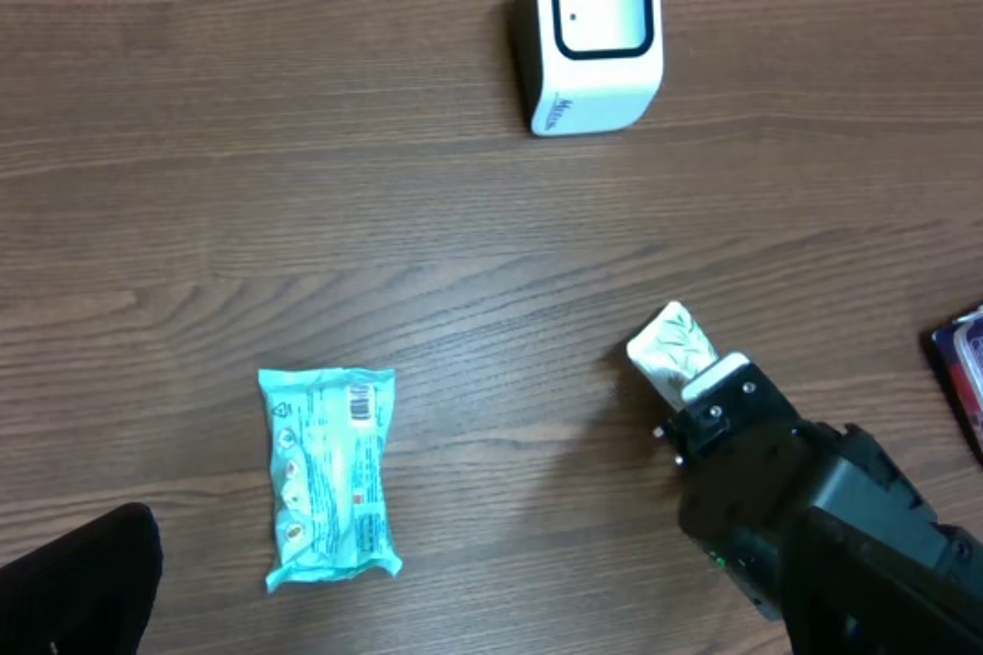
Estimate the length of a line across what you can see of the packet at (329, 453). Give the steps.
Real span ≈ 12.6 cm
Edges: (326, 369), (334, 578)
Apparent span = √((334 - 326)² + (578 - 369)²) = 209 px
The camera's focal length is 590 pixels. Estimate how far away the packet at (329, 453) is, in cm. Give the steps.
Distance = focal length · real span / apparent span = 590 · 12.6 / 209 = 35.6 cm
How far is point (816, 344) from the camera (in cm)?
45.8
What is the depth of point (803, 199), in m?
0.481
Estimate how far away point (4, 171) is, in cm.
37.6
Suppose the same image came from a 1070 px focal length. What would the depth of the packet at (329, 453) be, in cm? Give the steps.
Distance = focal length · real span / apparent span = 1070 · 12.6 / 209 = 64.5 cm
